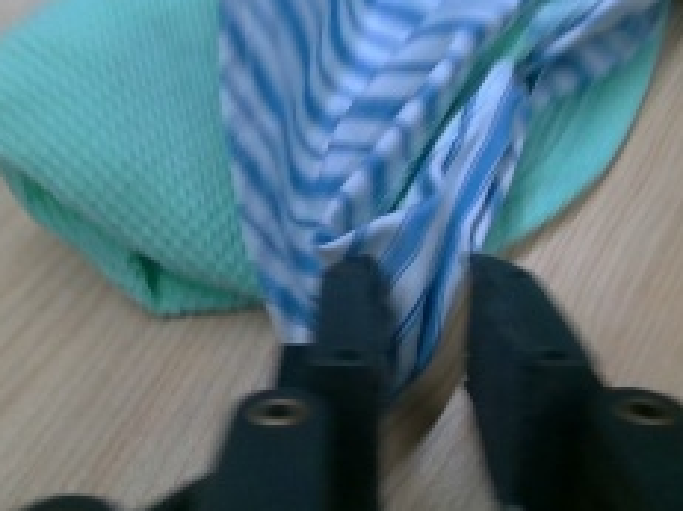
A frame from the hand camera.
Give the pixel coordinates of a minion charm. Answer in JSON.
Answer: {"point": null}
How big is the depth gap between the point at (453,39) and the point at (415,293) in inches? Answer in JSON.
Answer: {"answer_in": 1.2}
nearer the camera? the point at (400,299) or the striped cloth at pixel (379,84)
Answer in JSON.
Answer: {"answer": "point at (400,299)"}
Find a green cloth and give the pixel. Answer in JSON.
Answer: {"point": [113, 128]}
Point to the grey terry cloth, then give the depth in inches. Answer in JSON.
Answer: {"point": null, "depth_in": null}
